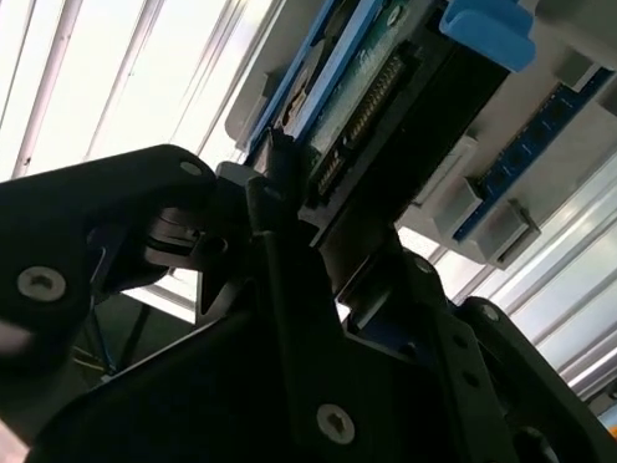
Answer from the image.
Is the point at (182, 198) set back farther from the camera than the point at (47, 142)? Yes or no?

no

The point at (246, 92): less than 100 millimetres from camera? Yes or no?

no

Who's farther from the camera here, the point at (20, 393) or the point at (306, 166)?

the point at (306, 166)

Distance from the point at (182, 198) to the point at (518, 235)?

261 millimetres

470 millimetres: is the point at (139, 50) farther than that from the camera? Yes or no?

no

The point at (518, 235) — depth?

311 millimetres

